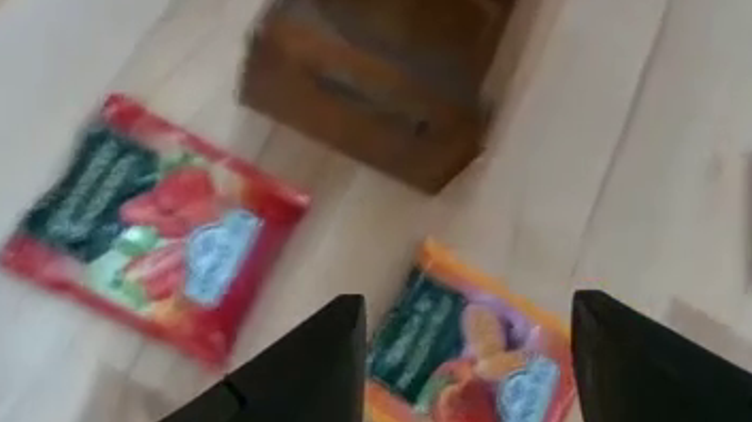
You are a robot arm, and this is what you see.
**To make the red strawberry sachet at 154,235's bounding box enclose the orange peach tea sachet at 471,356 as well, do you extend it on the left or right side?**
right

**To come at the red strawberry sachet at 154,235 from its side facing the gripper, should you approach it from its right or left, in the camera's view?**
right

